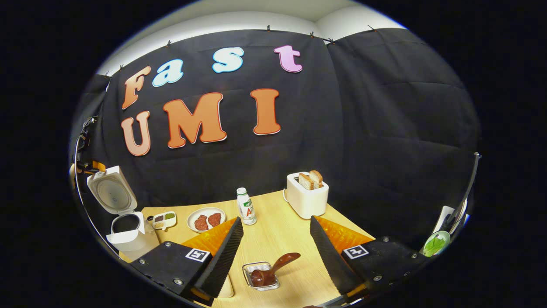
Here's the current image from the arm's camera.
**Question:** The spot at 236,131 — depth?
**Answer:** 0.77 meters

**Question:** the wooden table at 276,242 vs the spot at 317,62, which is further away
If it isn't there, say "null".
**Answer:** The spot at 317,62

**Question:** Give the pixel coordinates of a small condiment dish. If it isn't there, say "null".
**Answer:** 164,220

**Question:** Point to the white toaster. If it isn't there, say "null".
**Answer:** 305,198

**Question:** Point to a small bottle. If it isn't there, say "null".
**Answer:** 245,206

